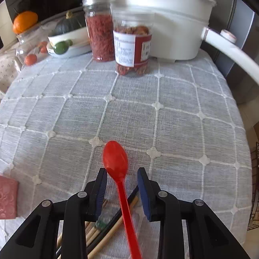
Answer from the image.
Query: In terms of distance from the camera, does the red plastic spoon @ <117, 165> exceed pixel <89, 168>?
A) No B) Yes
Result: A) No
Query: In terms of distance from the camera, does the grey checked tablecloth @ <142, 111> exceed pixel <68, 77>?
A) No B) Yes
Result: A) No
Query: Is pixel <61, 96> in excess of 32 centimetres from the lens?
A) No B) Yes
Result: A) No
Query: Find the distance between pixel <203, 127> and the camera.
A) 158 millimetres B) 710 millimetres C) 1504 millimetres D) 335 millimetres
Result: A) 158 millimetres
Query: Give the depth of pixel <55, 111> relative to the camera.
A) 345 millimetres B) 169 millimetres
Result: B) 169 millimetres
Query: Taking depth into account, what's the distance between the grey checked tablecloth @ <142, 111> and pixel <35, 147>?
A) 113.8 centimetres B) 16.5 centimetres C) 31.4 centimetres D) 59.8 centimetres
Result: B) 16.5 centimetres
